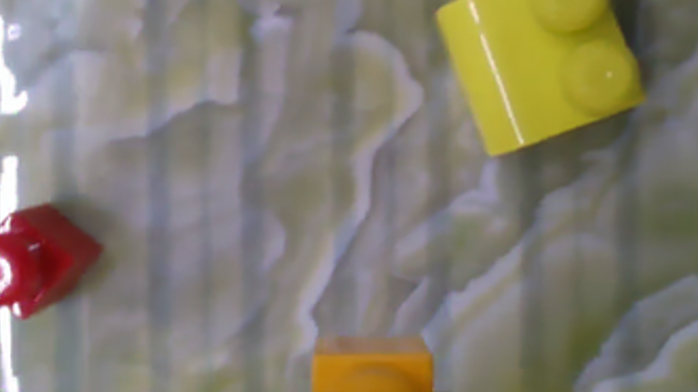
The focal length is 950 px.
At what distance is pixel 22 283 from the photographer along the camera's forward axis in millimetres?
361

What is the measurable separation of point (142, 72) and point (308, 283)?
115mm

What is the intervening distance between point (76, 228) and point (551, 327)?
0.21 meters

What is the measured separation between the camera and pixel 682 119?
1.296 ft

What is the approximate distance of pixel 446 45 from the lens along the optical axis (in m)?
0.38

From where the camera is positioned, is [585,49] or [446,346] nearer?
[585,49]

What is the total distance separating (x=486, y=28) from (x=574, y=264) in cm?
11.0

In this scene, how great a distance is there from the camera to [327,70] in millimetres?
404

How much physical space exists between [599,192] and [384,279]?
0.323 ft

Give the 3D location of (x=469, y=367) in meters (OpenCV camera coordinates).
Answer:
(0.051, 0.073, 0.409)

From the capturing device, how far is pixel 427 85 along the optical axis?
402 mm

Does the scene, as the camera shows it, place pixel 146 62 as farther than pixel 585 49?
Yes

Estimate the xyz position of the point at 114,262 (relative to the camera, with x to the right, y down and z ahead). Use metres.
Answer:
(-0.100, 0.028, 0.416)

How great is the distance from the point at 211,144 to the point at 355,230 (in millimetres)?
72

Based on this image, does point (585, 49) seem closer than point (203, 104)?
Yes

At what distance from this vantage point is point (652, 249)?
1.312 ft

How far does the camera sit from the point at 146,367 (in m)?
0.42

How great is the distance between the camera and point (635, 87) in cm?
34.9

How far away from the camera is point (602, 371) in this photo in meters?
0.41

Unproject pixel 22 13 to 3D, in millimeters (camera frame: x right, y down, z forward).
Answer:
(-139, -78, 410)

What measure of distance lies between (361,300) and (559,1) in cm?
15.2
